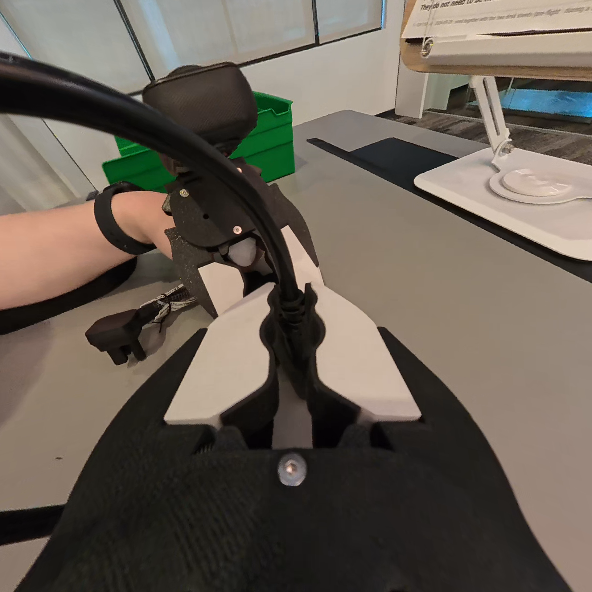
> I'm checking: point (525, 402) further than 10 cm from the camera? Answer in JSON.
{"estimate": true}
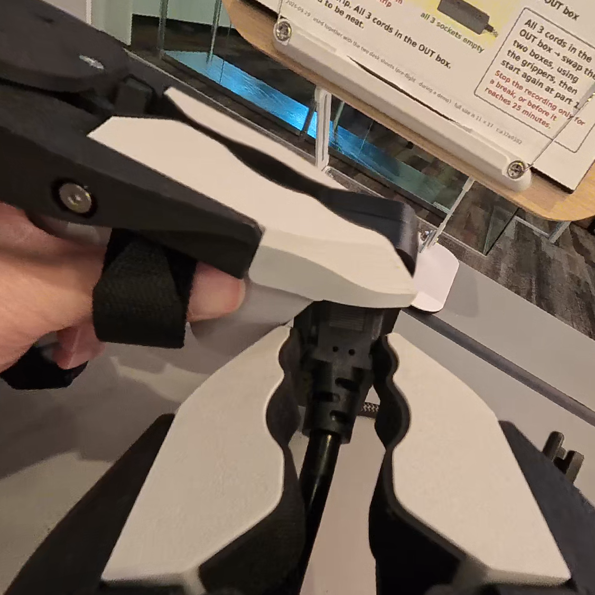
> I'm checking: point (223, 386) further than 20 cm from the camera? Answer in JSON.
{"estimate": false}
